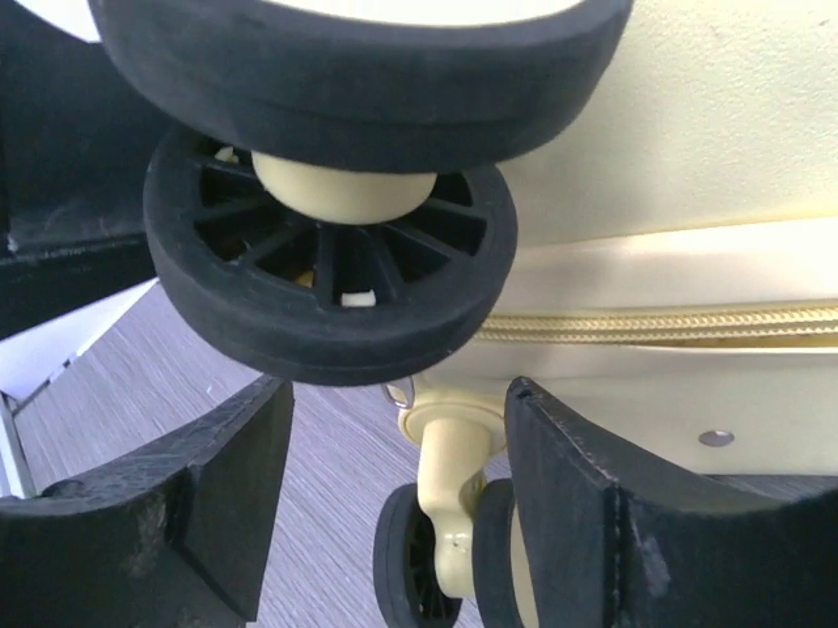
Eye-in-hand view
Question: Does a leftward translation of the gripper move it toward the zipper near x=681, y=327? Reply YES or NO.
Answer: NO

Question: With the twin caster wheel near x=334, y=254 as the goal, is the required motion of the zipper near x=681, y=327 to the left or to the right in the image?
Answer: left

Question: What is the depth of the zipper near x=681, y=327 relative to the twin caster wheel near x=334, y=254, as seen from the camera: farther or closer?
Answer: farther

